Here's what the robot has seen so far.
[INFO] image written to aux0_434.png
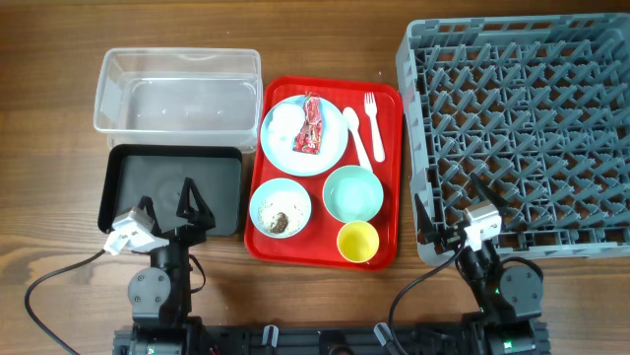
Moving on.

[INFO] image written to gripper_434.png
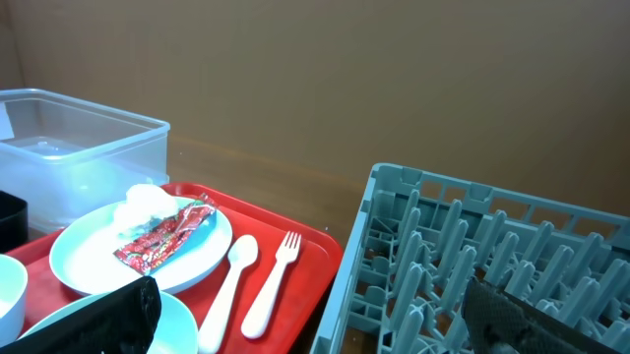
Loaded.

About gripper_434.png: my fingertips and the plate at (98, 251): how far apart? Approx. 36.4 cm.
